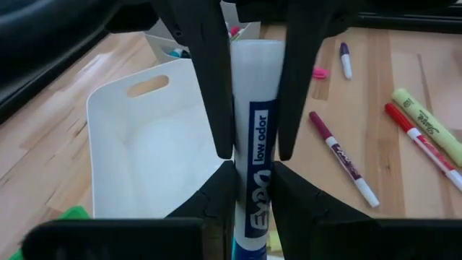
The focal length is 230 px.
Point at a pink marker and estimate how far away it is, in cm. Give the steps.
Position in the image: (359, 183)
Endpoints: (310, 112), (376, 206)
Span in pixels = √((376 - 310)² + (206 - 112)²) = 115 px
Real span ≈ 13.7 cm
Distance from the camera = focal length · real span / span in pixels = 230 · 13.7 / 115 = 27.4 cm
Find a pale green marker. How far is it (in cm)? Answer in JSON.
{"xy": [434, 128], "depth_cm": 27.8}
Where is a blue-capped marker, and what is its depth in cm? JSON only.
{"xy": [343, 47], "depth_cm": 40.2}
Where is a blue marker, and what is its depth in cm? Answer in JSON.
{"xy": [257, 54], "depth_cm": 7.7}
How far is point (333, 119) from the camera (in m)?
0.319
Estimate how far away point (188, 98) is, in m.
0.335
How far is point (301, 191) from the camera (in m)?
0.075
